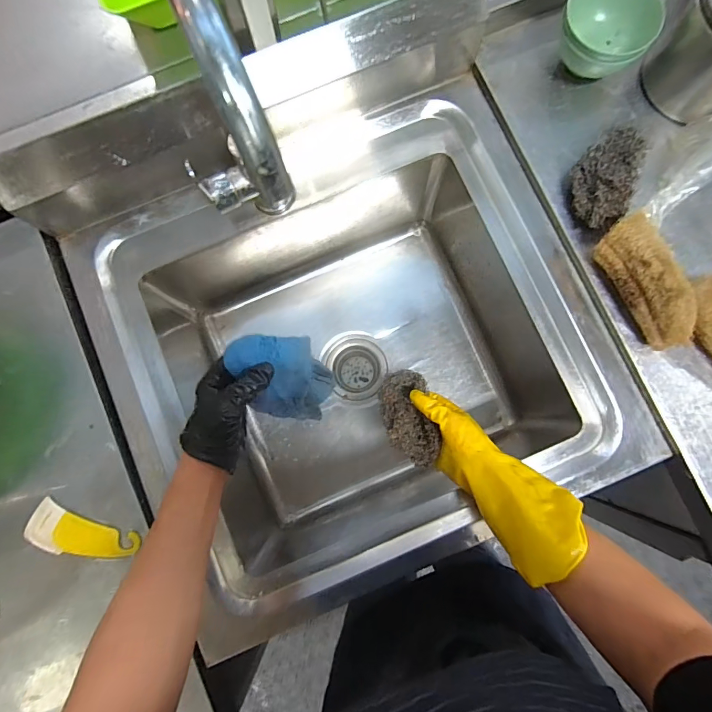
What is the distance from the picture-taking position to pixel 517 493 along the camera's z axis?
1.368ft

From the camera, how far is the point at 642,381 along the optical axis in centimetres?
50.0

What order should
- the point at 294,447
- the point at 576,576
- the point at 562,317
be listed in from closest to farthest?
1. the point at 576,576
2. the point at 562,317
3. the point at 294,447

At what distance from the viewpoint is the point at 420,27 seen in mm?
477

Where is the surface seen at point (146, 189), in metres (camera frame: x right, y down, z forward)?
(-0.266, -0.211, 0.524)

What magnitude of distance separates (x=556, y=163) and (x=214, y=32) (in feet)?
1.541

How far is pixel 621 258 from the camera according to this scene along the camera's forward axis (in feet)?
1.554

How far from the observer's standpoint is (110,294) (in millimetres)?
543

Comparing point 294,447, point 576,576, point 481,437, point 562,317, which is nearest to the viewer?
point 576,576

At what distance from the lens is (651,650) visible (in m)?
0.303

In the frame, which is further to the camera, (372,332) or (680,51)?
(372,332)

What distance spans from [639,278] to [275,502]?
0.618m

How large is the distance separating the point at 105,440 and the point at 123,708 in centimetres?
29.3

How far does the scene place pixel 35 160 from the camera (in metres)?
0.453

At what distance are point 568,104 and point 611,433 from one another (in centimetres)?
42.6

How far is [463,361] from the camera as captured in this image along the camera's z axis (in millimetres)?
742

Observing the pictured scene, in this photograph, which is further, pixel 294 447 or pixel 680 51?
pixel 294 447

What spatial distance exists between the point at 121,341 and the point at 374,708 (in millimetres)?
476

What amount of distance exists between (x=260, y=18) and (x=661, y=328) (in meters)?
0.539

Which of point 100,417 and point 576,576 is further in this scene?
point 100,417

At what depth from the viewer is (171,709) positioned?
1.016ft

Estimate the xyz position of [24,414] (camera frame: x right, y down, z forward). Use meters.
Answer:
(-0.406, 0.072, 0.505)

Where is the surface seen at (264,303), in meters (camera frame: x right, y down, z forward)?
(-0.169, -0.097, 0.768)
